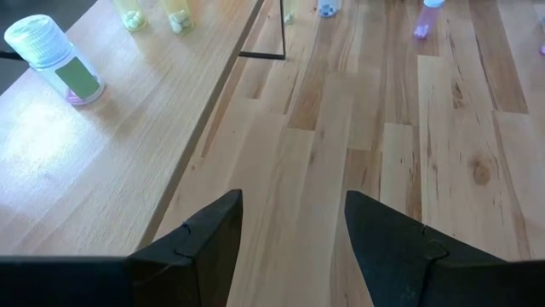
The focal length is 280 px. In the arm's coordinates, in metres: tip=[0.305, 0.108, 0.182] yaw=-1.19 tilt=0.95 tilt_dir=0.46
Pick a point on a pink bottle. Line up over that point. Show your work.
Pink bottle: at (55, 60)
Spot straight below the gripper: (307, 287)
Error right in the image: about -0.166 m
Error up in the image: about 0.120 m
Image right, in the arm's axes = (cos(yaw), sin(yaw)) = (cos(-1.19), sin(-1.19)) = (0.372, -0.928)
Image up, in the arm's axes = (-sin(yaw), cos(yaw)) = (0.928, 0.372)
Move = error right * image right + error up * image up = -0.166 * (0.372, -0.928) + 0.120 * (0.928, 0.372) = (0.050, 0.199) m
Target = tip + move = (0.305, 0.108) + (0.050, 0.199) = (0.355, 0.307) m
Distance to move = sqrt(0.050^2 + 0.199^2) = 0.205 m
Lined up to begin with (within 0.02 m)? 0.205 >= 0.02, so no
